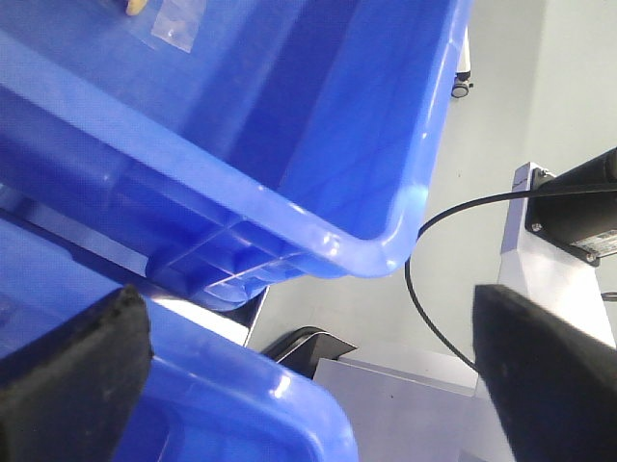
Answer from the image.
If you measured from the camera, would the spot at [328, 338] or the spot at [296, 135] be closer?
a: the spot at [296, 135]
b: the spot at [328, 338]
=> a: the spot at [296, 135]
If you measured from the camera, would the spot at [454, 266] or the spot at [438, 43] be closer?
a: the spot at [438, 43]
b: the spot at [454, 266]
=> a: the spot at [438, 43]
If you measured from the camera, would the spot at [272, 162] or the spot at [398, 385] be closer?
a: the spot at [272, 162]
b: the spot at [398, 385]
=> a: the spot at [272, 162]
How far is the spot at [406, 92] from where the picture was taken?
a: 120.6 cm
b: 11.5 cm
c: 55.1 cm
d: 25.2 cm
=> d: 25.2 cm
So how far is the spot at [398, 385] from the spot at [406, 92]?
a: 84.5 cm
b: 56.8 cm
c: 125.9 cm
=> b: 56.8 cm
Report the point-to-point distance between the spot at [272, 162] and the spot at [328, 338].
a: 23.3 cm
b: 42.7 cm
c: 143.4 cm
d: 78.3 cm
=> d: 78.3 cm
